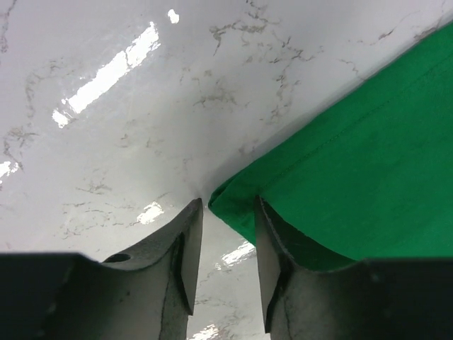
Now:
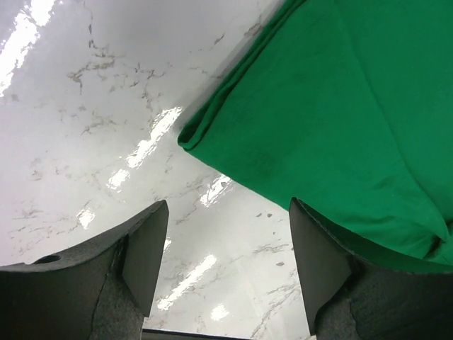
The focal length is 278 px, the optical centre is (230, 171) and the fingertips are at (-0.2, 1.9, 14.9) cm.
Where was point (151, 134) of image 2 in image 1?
[267, 129]
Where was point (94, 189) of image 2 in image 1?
[179, 180]
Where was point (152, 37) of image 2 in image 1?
[316, 11]
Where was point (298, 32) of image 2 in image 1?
out of view
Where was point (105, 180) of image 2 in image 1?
[195, 172]
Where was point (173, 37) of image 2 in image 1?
[337, 18]
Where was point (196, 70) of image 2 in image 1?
[347, 65]
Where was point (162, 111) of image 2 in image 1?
[291, 104]
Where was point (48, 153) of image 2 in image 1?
[149, 117]
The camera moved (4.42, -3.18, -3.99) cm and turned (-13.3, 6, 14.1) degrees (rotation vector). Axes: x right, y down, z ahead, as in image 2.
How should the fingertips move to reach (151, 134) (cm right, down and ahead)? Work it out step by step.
Same point in image 1: (267, 129)
Lens distortion: small
With the camera's turn undone = (267, 129) rotated by (13.3, -6, -14.1) degrees = (219, 56)
Shift in y = 56 − 134 = -78 px
Pixels from centre = 56 − 171 = -115 px
Depth = (focal length × move down − pixels from centre × move ahead) / shift = (278 × (-3.18) − (-115) × (-3.99)) / (-78) = (-884.04 − 458.85) / (-78) = -1342.89 / (-78) = 17.2 cm
Right of the camera = (x − centre x) × depth / focal length = (151 − 230) × 17.2 / 278 = -4.9 cm
Down from the camera = (y − centre y) × depth / focal length = (134 − 171) × 17.2 / 278 = -2.3 cm
From the fingertips = (right, down, depth) − fingertips = (-4.9, -2.3, 17.2) − (-0.2, 1.9, 14.9) = (-4.7, -4.2, 2.3) cm
Between the fingers? no
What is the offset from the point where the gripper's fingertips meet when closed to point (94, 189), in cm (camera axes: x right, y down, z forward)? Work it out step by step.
Same point in image 1: (179, 180)
Lens distortion: small
With the camera's turn undone = (179, 180) rotated by (13.3, -6, -14.1) degrees = (143, 131)
Shift in y = 131 − 189 = -58 px
Pixels from centre = 131 − 171 = -40 px
Depth = (focal length × move down − pixels from centre × move ahead) / shift = (278 × (-3.18) − (-40) × (-3.99)) / (-58) = (-884.04 − 159.6) / (-58) = -1043.64 / (-58) = 18.0 cm
Right of the camera = (x − centre x) × depth / focal length = (94 − 230) × 18.0 / 278 = -8.8 cm
Down from the camera = (y − centre y) × depth / focal length = (189 − 171) × 18.0 / 278 = 1.2 cm
From the fingertips = (right, down, depth) − fingertips = (-8.8, 1.2, 18.0) − (-0.2, 1.9, 14.9) = (-8.6, -0.7, 3.1) cm
Between the fingers? no
